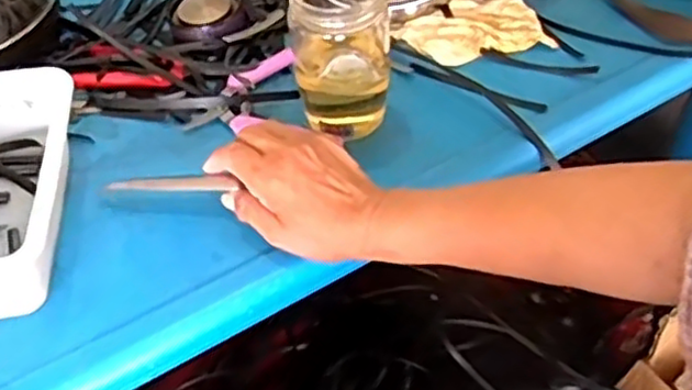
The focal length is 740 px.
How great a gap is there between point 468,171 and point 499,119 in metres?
0.05

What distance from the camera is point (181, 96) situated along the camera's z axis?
0.67 m

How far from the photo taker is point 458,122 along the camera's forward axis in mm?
640

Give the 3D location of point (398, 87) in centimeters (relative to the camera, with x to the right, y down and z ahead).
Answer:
(4.7, -9.9, 67.0)

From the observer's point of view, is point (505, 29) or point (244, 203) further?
point (505, 29)

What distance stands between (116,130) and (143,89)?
0.05 m

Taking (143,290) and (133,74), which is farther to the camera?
(133,74)

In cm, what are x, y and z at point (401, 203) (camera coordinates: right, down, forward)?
(3.8, 0.5, 52.7)

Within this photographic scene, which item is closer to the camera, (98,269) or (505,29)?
(98,269)

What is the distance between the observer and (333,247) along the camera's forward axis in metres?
0.53

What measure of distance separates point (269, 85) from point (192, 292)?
0.21 m

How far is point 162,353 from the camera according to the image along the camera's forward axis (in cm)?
52.2

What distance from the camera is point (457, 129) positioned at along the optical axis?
63.7 cm

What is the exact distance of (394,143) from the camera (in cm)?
64.3

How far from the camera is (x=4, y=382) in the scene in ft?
1.66

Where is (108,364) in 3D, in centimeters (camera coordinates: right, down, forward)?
(-16.3, 11.4, 51.9)

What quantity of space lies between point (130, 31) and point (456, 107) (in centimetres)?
35.5

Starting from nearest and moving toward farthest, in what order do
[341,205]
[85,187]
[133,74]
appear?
[341,205] → [85,187] → [133,74]

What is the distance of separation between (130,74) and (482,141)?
1.064ft

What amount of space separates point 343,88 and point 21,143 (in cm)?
28.0

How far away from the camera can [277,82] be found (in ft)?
2.19

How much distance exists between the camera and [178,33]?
2.382ft

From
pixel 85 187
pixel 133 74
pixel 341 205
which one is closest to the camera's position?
pixel 341 205
